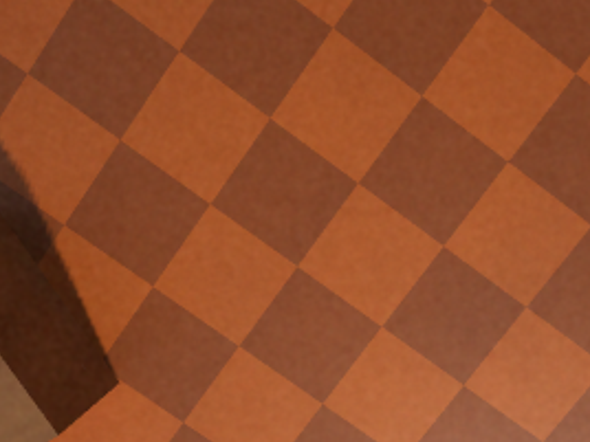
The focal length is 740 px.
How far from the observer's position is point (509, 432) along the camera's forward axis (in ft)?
0.593

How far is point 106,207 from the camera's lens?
7.55 inches

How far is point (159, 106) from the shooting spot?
7.29 inches

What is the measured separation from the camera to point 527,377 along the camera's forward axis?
178mm

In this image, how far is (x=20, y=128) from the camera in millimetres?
193
